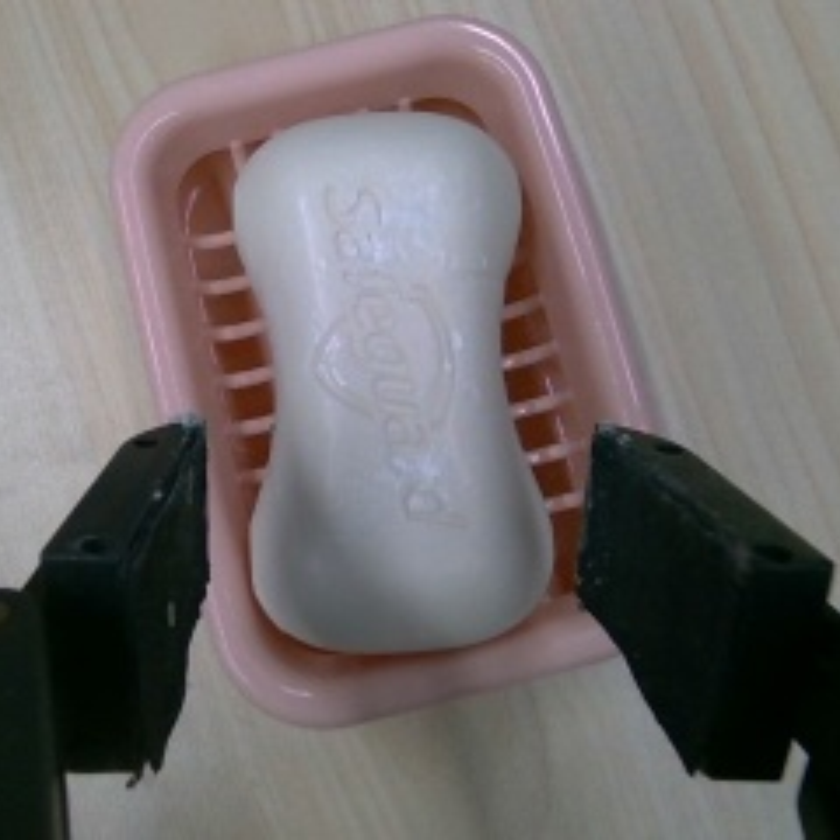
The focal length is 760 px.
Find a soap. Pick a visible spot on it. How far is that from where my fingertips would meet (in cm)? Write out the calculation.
Where the fingertips would meet: at (380, 463), depth ~ 11.2 cm
Soap: at (393, 393), depth ~ 11.9 cm
Forward = object depth - fingertip depth = 11.9 - 11.2 = 0.7 cm
Right of the fingertips ~ 0.3 cm
Down from the fingertips ~ -1.1 cm
Total distance = sqrt(forward**2 + right**2 + down**2) = sqrt(0.7**2 + 0.3**2 + (-1.1)**2) = 1.3 cm
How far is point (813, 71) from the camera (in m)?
0.173
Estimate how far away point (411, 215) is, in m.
0.121
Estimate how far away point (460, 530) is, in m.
0.117
